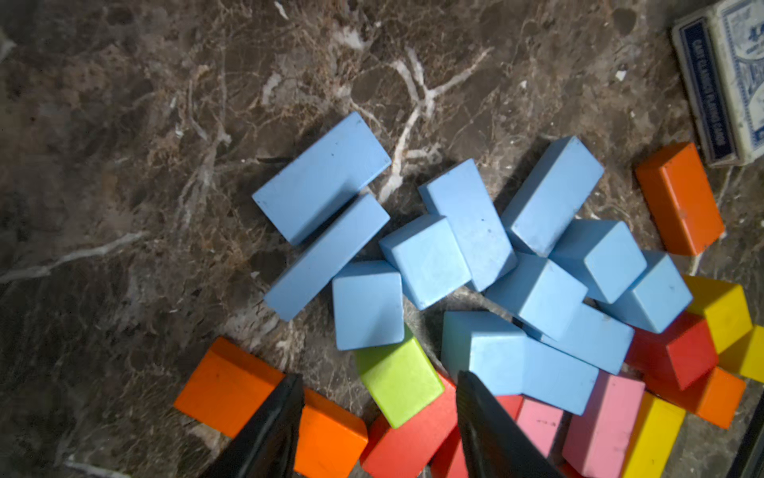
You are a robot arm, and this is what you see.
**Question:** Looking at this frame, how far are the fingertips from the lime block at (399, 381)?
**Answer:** approx. 31 millimetres

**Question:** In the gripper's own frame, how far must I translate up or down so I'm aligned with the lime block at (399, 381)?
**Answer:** down 23 millimetres

